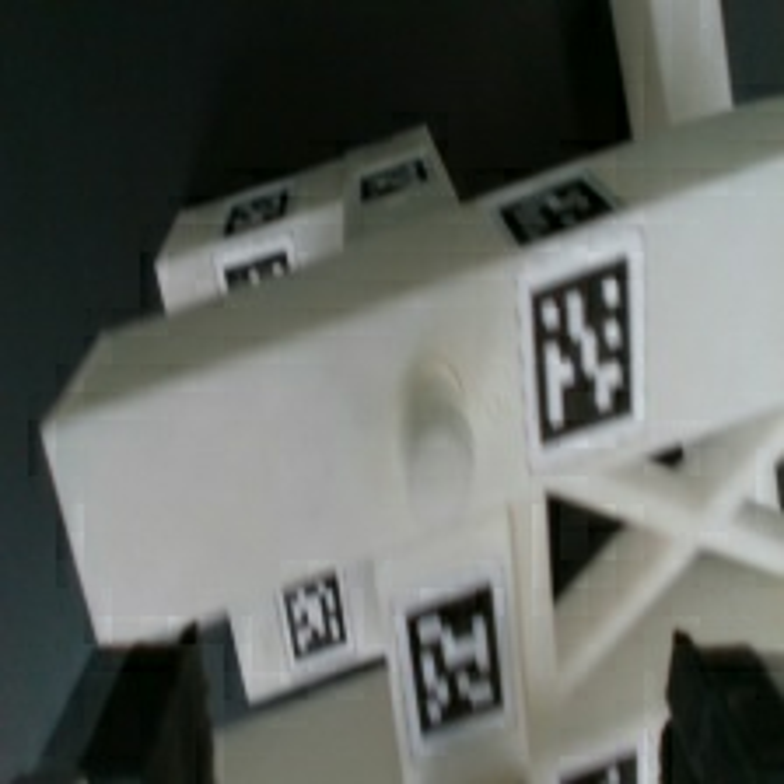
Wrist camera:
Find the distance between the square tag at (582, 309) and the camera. The depth is 11.0 cm.
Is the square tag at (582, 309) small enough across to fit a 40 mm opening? Yes
